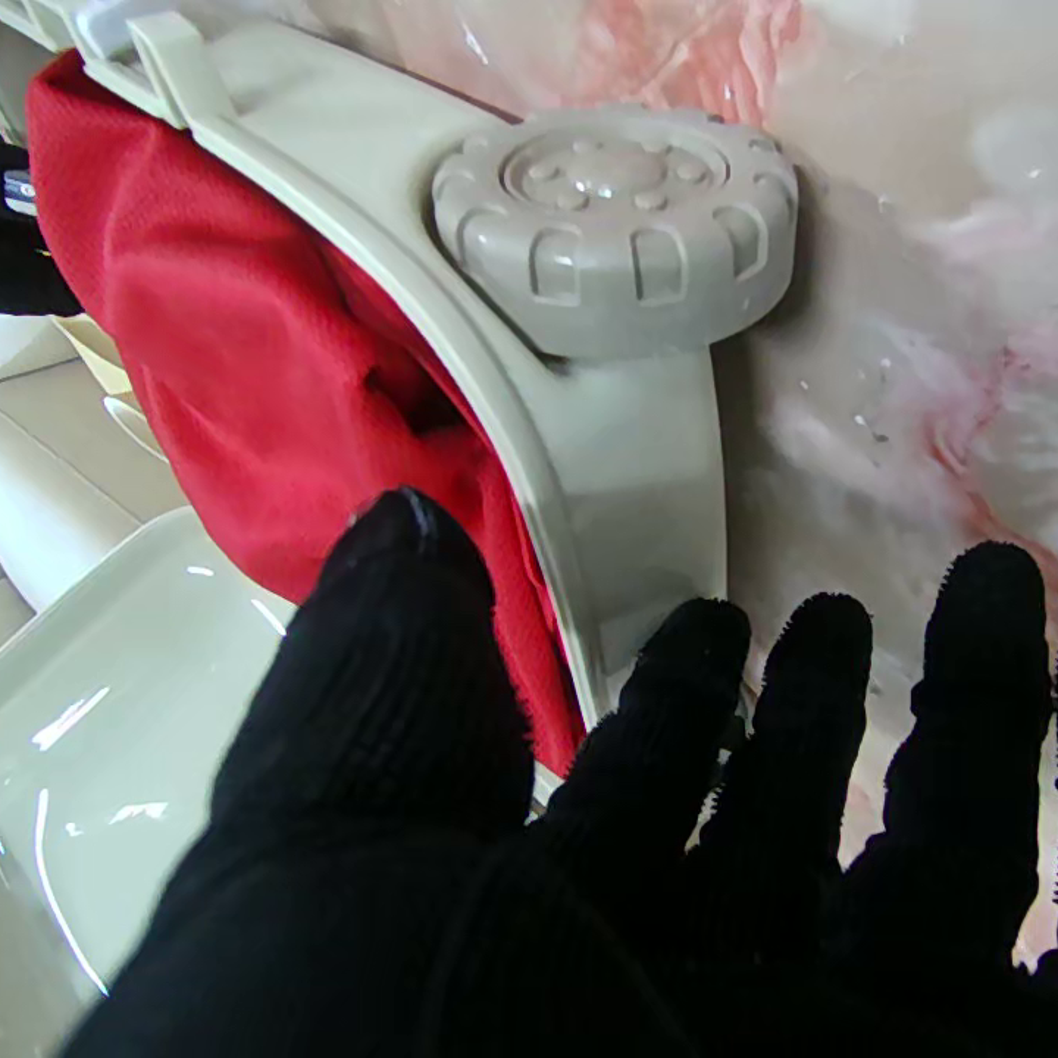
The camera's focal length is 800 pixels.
A grasp on the wheel @ (613, 225) requires a jaw opening of about 56 mm.
